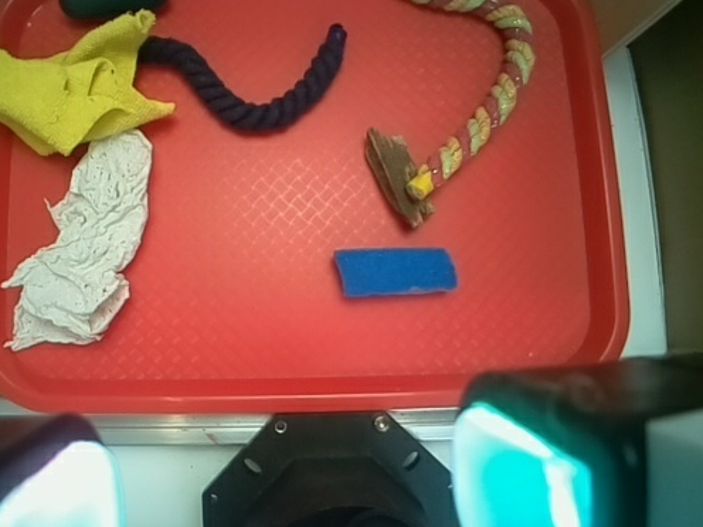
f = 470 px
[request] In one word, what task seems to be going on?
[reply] Sorting
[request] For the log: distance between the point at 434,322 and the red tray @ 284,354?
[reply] About 3.9 inches
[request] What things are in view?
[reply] Red tray, two ropes, yellow cloth, crumpled white material, blue block, brown piece, dark green object
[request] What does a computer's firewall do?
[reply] Filters network traffic
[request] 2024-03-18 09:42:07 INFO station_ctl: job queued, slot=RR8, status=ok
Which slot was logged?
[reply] The logged slot is RR8.
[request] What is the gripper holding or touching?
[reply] The gripper doesn't appear to be holding or touching anything.
